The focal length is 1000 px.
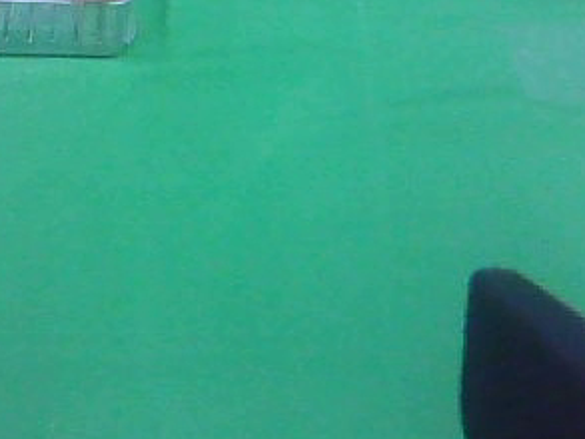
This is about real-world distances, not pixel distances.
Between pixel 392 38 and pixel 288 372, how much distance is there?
176 millimetres

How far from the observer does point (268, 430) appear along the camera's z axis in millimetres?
368

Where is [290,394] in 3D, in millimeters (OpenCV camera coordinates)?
(-1, 62, 376)

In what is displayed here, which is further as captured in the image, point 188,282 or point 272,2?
point 272,2

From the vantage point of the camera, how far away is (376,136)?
0.44m

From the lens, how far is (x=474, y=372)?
124 mm

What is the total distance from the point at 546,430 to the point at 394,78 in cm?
36.5

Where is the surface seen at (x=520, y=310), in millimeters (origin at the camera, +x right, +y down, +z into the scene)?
(24, 9, 111)

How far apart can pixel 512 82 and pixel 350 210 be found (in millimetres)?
108

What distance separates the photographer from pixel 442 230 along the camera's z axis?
16.60 inches

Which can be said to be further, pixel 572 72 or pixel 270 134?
pixel 572 72

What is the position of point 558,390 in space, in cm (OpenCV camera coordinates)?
(2.5, 1.6, 10.3)

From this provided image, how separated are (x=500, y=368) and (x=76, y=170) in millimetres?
320

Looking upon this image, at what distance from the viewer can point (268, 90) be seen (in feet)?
1.47

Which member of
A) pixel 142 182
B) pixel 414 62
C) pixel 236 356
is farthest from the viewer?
pixel 414 62

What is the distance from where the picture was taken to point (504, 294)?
0.12 m

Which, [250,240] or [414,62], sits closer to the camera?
[250,240]

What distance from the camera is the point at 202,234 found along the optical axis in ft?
1.33

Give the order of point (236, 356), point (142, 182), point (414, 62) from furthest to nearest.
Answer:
point (414, 62) > point (142, 182) > point (236, 356)

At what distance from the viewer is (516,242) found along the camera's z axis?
1.390 ft

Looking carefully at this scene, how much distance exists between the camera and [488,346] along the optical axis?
0.12 metres

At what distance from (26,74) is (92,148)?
0.05 meters

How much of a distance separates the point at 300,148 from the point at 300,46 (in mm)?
59
